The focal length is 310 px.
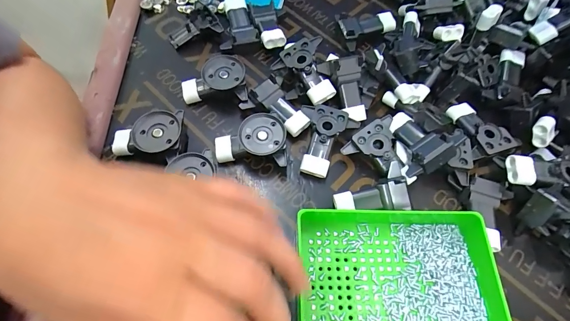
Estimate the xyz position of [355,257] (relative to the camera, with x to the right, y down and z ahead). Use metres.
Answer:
(0.057, 0.079, 0.250)

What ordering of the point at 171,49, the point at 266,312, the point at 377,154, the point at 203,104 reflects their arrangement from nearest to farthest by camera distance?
the point at 266,312
the point at 377,154
the point at 203,104
the point at 171,49

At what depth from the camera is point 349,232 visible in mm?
259

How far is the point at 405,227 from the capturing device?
0.26 m

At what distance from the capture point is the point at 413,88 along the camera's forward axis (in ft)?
1.03

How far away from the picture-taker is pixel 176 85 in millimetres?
327

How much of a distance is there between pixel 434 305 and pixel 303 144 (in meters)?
0.17

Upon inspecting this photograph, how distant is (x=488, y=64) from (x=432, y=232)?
205 mm

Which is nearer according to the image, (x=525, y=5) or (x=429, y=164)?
(x=429, y=164)

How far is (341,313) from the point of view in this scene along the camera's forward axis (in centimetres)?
23.1

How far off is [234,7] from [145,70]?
0.418 ft

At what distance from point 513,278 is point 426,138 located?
14.0cm

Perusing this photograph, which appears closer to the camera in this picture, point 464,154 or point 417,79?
point 464,154

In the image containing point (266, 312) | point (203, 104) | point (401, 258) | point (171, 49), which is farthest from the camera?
point (171, 49)

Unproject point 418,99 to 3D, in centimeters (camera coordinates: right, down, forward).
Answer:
(13.6, -6.2, 31.3)

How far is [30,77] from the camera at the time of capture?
234 mm

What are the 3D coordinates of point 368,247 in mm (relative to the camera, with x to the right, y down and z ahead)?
(69, 72, 255)

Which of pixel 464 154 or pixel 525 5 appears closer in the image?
pixel 464 154

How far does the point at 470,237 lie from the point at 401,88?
14.9 cm

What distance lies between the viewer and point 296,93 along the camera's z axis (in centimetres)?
31.6

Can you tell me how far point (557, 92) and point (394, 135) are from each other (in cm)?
17.2

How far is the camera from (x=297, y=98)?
1.043 ft

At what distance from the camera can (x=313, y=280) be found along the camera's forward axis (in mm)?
241
